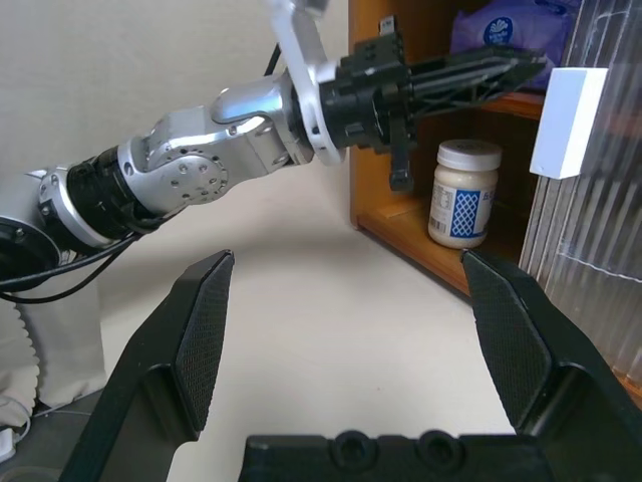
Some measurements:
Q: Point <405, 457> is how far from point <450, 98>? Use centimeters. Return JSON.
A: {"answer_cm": 20.6}
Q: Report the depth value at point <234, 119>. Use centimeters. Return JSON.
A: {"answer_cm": 23.8}
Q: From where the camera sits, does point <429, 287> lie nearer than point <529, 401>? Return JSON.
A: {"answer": false}
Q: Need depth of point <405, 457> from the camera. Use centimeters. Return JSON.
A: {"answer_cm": 6.0}
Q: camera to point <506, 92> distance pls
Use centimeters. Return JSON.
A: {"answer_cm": 21.9}
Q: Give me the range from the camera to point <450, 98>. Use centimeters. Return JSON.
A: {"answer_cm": 22.1}
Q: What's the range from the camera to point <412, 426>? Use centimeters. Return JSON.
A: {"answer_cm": 24.9}
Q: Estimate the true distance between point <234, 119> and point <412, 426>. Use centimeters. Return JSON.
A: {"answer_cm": 22.0}
